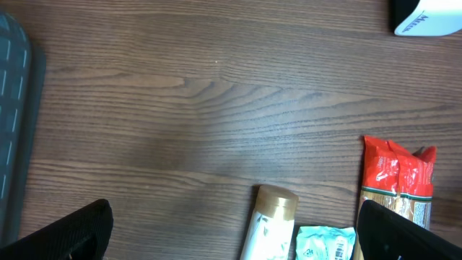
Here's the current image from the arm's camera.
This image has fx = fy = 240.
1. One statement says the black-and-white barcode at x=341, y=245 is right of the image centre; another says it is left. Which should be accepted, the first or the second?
the first
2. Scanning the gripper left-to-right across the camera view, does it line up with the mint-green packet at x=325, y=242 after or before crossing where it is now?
after
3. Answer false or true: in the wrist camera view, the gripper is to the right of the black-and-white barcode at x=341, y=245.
false
